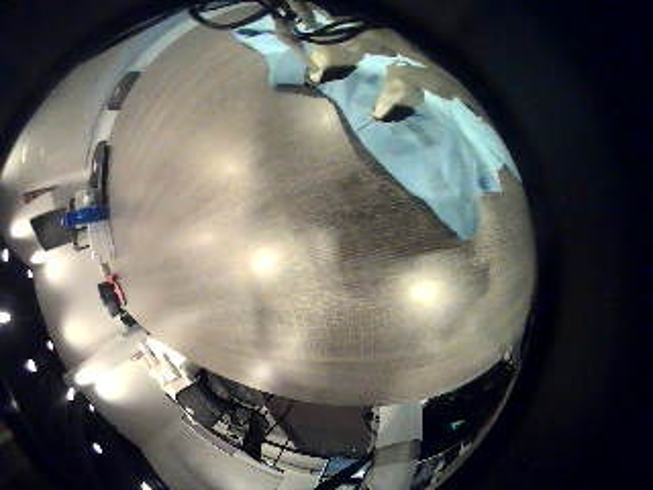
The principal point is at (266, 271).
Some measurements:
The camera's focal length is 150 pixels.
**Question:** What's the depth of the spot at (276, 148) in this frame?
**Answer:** 0.107 meters

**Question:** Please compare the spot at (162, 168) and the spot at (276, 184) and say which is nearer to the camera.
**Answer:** the spot at (276, 184)

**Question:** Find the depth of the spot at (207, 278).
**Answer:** 0.199 meters

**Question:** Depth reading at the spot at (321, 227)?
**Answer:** 0.113 meters

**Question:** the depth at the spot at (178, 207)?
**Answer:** 0.187 meters

